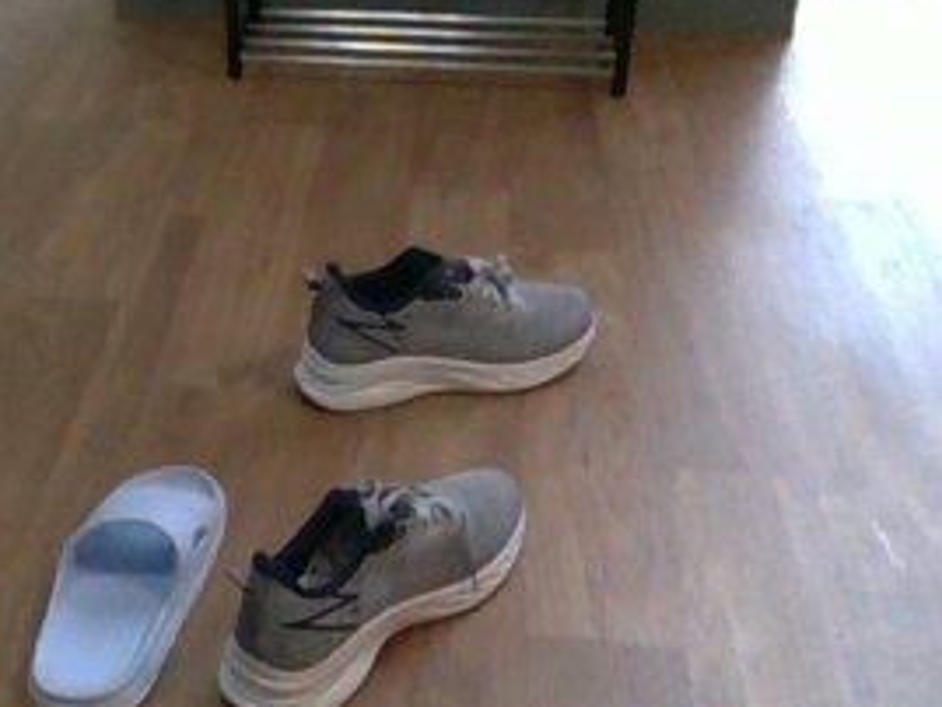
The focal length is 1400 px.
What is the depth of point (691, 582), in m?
0.890
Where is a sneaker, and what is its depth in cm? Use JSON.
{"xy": [393, 558], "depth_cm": 81.9}
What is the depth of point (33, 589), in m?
0.892
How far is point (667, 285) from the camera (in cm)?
124.0
